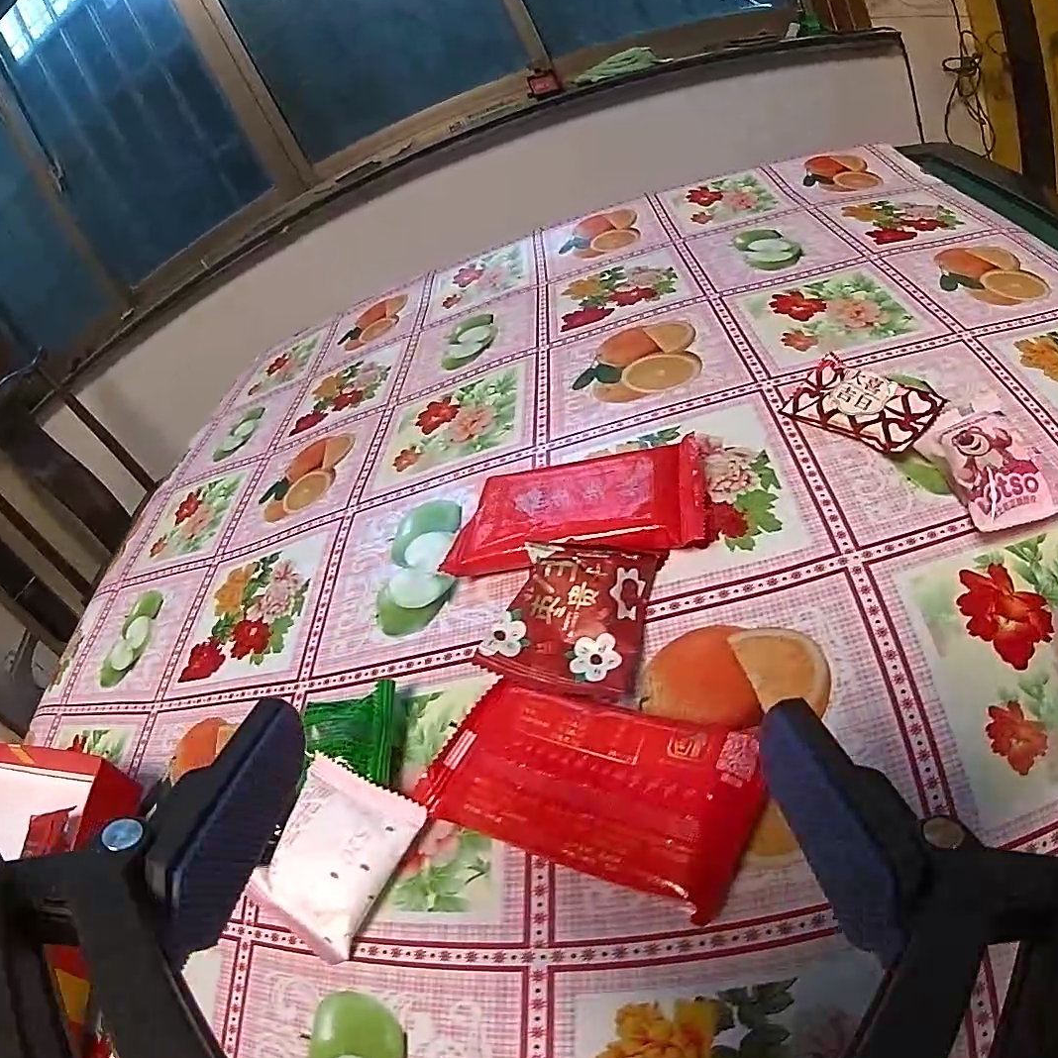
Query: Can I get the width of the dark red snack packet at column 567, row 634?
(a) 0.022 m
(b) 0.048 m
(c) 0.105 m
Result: (b) 0.048 m
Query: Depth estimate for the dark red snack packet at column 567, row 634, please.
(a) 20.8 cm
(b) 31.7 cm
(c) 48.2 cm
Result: (a) 20.8 cm
